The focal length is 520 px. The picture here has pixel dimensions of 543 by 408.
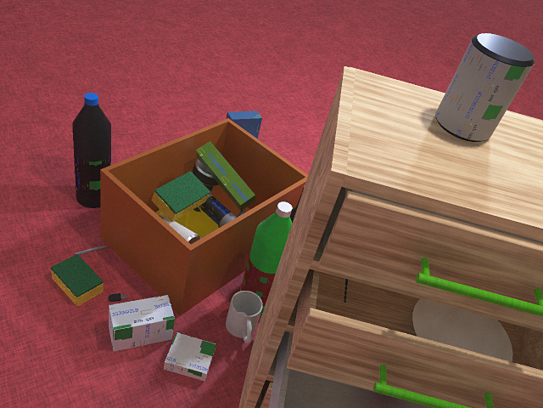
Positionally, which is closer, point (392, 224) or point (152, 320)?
point (392, 224)

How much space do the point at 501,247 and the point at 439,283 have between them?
0.075m

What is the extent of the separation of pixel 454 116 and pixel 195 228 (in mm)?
846

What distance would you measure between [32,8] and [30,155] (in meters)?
0.969

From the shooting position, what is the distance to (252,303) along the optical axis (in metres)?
1.174

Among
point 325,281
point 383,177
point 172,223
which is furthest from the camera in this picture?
point 172,223

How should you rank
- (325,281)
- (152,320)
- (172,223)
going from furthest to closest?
1. (172,223)
2. (152,320)
3. (325,281)

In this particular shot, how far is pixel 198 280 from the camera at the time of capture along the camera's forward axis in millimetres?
1132

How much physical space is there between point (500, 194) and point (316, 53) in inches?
74.82

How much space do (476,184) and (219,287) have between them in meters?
0.790

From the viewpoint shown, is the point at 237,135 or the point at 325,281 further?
the point at 237,135

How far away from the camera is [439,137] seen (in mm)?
628

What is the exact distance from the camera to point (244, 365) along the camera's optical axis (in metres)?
1.107

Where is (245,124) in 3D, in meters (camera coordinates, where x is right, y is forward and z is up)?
(-0.075, 1.492, 0.230)

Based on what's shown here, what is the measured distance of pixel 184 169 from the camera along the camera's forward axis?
53.68 inches

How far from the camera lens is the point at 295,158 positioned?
1708mm

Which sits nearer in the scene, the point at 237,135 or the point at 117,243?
the point at 117,243

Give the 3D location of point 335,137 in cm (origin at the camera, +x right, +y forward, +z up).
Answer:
(7.2, 57.8, 7.5)

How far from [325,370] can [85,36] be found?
1801 mm

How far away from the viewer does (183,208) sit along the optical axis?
45.23 inches

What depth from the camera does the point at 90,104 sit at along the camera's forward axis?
1.179 m

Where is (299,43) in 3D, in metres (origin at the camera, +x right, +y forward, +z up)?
(0.127, 2.383, 0.739)

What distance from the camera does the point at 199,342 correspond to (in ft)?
3.581
